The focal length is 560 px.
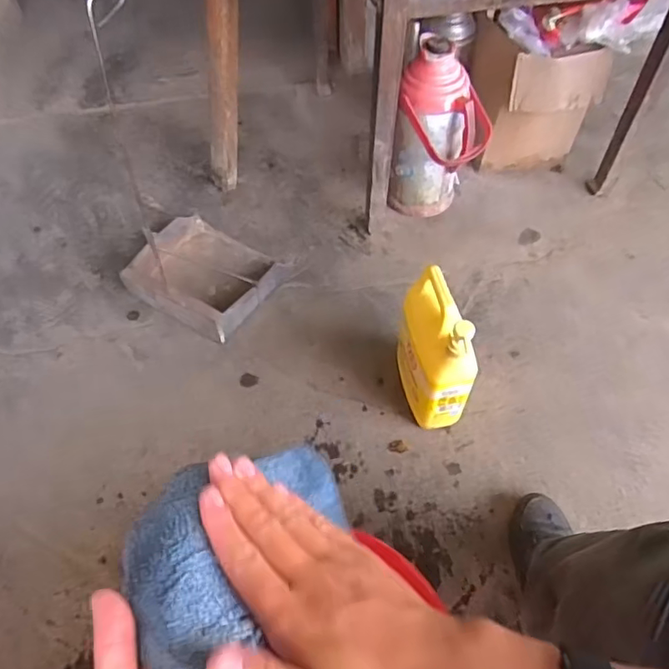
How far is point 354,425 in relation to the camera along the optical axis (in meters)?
0.988

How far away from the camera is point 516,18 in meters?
1.089

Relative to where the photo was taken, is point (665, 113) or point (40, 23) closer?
point (665, 113)

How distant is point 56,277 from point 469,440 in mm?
919

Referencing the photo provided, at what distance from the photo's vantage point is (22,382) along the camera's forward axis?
3.442 ft

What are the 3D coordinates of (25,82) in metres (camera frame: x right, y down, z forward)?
(-0.875, -0.714, 1.571)

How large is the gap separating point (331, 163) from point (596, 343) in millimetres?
755

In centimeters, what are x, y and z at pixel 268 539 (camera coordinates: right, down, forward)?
(-4.0, 12.2, 33.2)

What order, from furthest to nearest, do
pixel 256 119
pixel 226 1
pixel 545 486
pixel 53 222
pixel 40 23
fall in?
pixel 40 23, pixel 256 119, pixel 53 222, pixel 226 1, pixel 545 486

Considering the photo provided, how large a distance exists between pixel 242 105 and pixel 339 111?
0.868 ft

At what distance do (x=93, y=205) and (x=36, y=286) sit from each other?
250 mm

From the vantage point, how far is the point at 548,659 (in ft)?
0.960

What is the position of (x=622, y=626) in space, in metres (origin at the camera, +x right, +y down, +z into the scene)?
(0.209, 0.212, 0.402)

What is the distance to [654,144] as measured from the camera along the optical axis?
1380 mm

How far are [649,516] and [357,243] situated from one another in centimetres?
75.3

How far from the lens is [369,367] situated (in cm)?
104.6

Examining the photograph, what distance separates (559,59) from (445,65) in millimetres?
254

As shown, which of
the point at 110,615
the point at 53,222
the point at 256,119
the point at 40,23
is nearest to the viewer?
the point at 110,615

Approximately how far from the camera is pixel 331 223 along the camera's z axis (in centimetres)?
126.4

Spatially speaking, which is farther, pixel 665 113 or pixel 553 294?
pixel 665 113

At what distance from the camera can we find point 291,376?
1.045 m

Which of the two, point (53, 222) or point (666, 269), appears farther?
point (53, 222)

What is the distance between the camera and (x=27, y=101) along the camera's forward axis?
152.2 centimetres
